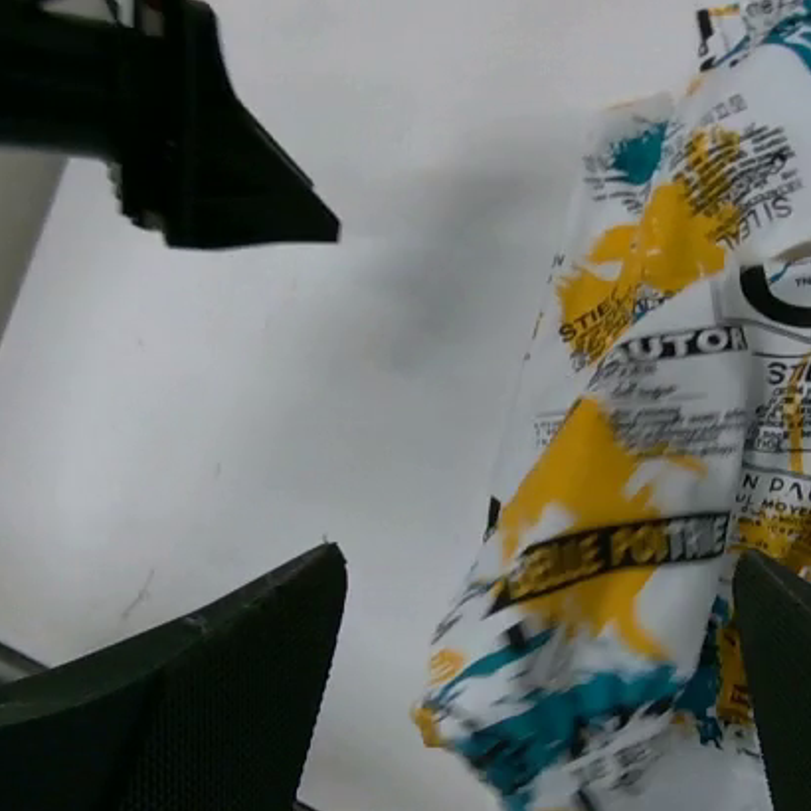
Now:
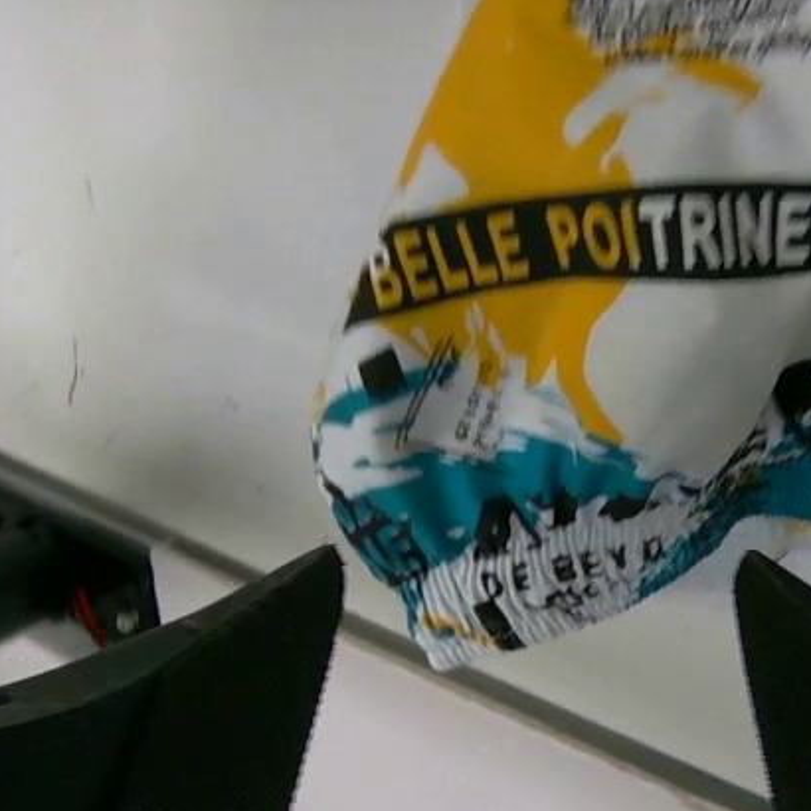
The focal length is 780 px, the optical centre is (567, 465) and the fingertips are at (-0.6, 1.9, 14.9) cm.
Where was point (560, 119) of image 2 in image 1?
[620, 486]
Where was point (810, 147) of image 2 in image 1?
[724, 496]
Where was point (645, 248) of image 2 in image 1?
[667, 548]
